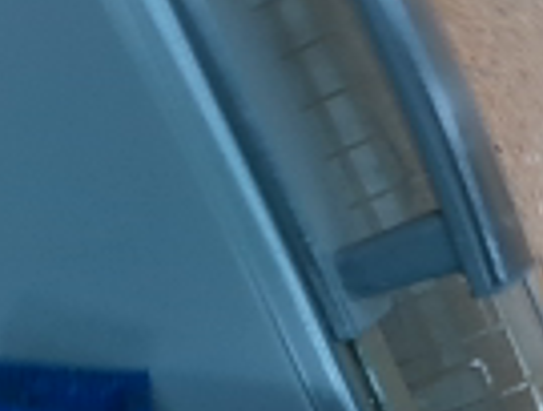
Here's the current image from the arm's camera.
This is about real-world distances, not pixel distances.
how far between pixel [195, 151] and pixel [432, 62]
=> approximately 6cm
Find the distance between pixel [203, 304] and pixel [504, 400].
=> approximately 14cm
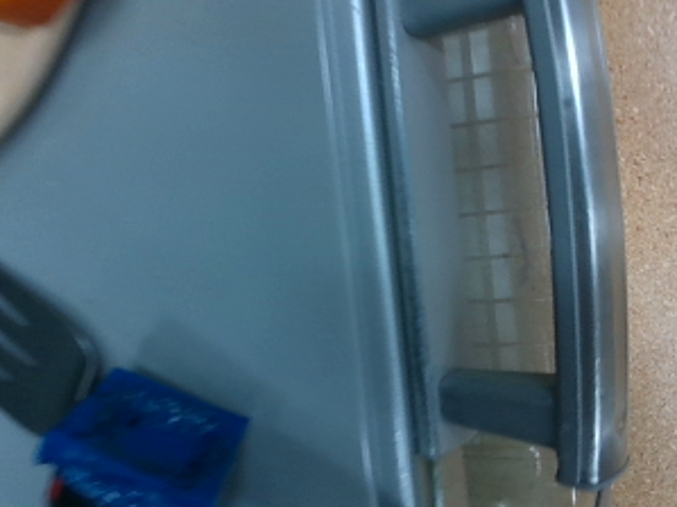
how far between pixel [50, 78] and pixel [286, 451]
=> approximately 13cm
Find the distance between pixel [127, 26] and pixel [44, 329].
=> approximately 9cm
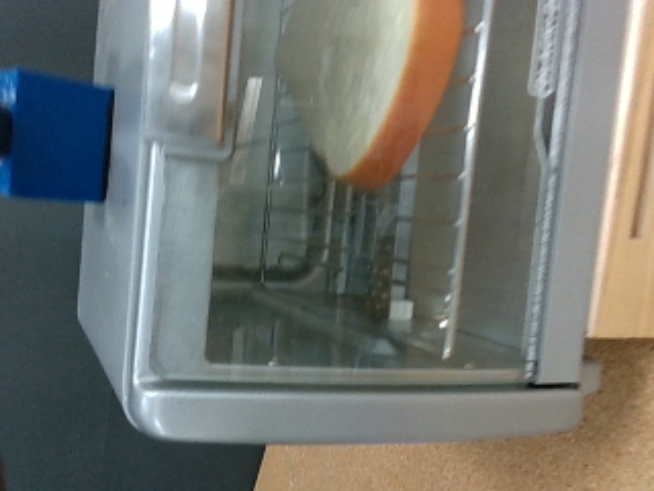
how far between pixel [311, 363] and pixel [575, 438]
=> approximately 20cm
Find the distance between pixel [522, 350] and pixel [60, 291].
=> approximately 45cm
